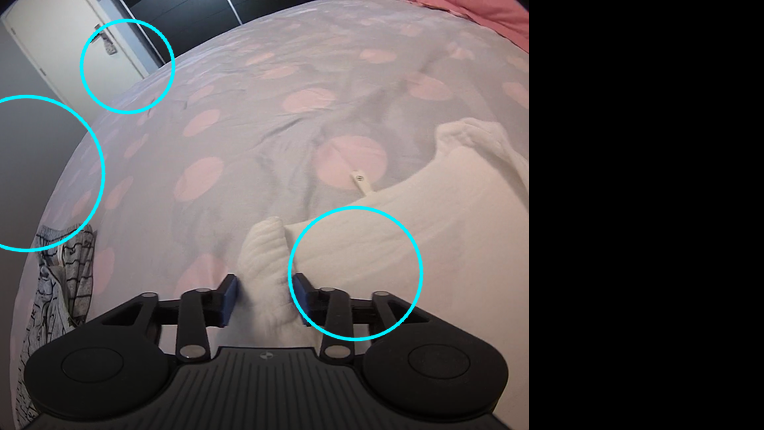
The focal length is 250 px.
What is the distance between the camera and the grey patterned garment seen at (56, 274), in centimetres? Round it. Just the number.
24
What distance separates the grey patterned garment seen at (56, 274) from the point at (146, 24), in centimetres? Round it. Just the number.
216
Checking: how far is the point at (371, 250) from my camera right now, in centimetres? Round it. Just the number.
17
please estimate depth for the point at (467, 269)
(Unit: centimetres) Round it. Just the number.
13
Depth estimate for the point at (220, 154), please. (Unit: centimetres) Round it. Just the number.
30
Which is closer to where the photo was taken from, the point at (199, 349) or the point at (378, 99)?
point at (199, 349)
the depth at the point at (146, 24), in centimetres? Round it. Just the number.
138
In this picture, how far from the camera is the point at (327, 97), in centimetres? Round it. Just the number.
29
